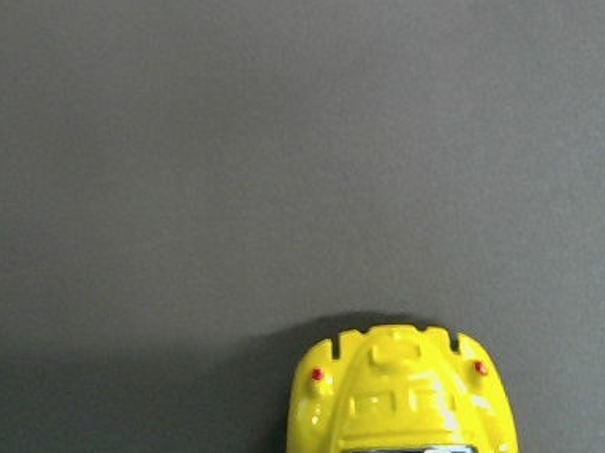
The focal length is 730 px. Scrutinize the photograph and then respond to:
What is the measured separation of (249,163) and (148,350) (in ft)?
0.156

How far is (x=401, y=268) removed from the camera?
0.528 ft

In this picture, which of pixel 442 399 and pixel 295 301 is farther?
pixel 295 301

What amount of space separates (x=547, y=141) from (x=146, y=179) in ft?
0.284

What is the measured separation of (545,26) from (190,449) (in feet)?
0.397

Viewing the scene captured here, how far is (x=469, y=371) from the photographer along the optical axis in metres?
0.148

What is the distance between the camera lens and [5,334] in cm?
16.5

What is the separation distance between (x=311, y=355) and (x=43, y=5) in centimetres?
9.2

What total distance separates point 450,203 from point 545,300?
30 mm

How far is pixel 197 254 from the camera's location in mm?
161

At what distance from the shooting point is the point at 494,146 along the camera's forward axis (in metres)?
0.156

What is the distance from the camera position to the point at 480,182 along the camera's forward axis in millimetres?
158

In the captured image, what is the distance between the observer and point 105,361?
165 mm

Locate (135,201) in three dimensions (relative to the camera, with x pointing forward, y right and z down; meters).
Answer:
(0.159, -0.036, -0.005)

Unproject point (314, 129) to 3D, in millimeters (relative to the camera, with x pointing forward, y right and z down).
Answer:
(156, 3, -21)

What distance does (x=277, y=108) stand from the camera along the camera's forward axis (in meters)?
0.155

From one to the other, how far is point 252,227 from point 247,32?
4.2 centimetres

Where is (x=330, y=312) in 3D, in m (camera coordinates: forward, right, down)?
(0.163, 0.006, 0.019)

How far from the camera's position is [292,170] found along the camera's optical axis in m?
0.158
